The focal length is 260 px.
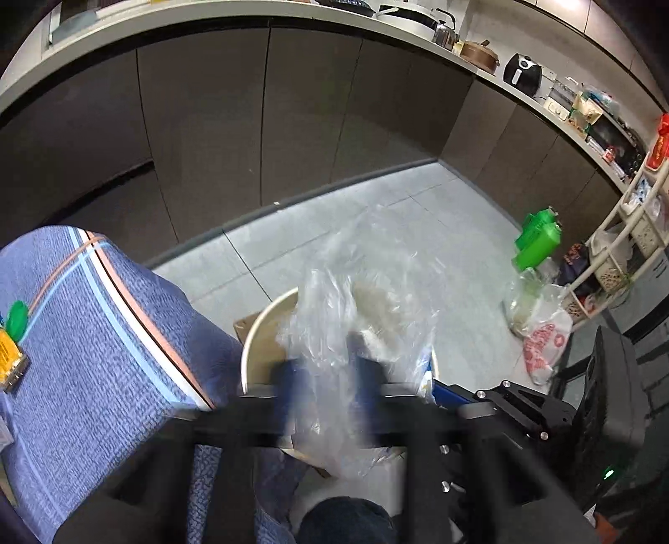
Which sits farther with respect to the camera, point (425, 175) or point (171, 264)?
point (425, 175)

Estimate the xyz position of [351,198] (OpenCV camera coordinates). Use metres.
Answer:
(0.102, -0.372, 1.122)

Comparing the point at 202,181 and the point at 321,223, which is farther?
the point at 321,223

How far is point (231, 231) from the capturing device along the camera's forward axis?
907 millimetres

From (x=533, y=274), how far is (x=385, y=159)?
3.122 ft

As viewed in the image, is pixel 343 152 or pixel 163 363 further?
pixel 343 152

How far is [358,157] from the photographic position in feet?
3.436

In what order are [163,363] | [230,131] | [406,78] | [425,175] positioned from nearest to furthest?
1. [163,363]
2. [230,131]
3. [406,78]
4. [425,175]

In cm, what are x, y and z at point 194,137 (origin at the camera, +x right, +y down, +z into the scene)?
(-35.3, -37.9, 53.1)

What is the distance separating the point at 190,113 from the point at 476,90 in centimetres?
156.6

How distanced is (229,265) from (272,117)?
50.4cm

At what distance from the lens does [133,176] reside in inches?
18.94

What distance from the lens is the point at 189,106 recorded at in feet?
1.480

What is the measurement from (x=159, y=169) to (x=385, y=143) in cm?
97.6

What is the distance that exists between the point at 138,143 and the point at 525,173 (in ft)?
5.904

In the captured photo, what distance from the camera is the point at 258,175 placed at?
795mm

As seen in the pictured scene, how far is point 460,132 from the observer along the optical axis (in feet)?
4.281

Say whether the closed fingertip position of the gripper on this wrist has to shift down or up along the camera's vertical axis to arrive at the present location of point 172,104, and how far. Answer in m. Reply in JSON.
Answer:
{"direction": "up", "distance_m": 0.454}

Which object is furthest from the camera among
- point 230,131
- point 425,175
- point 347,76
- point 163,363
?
point 425,175

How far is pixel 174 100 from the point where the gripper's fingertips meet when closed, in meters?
0.651

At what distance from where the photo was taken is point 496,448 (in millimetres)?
54

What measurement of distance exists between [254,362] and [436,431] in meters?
0.194

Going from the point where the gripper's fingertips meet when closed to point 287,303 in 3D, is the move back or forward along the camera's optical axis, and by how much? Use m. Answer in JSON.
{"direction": "forward", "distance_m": 0.131}

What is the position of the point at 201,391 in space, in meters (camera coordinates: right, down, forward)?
(-0.068, 0.059, 0.116)

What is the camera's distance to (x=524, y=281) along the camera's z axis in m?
0.980

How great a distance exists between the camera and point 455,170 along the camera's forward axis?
149.7 centimetres

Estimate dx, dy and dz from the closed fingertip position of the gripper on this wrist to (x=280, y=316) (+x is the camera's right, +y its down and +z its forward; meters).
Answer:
(-0.050, 0.003, 0.135)
